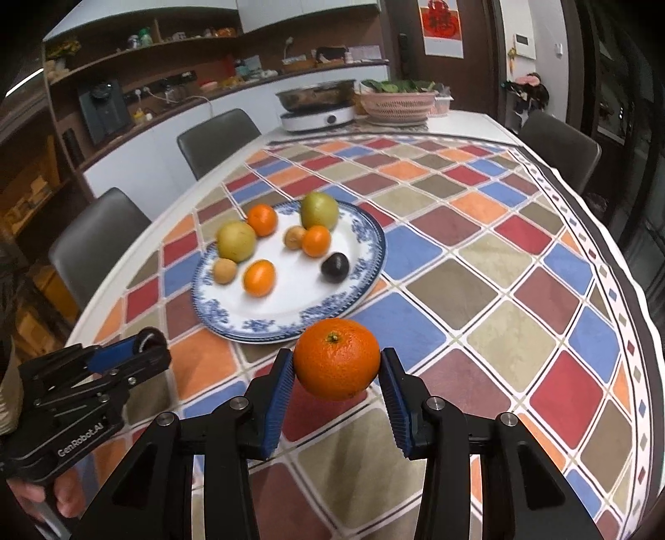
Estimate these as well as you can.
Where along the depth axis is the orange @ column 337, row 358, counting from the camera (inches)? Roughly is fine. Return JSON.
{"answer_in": 4}
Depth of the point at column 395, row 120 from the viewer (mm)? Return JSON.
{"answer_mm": 593}
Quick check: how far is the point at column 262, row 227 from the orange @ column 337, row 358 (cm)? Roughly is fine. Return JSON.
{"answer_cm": 23}
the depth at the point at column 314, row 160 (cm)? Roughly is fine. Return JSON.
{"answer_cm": 49}
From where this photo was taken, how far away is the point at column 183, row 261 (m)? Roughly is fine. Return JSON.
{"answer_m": 0.32}
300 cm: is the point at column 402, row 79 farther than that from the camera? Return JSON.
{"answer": false}
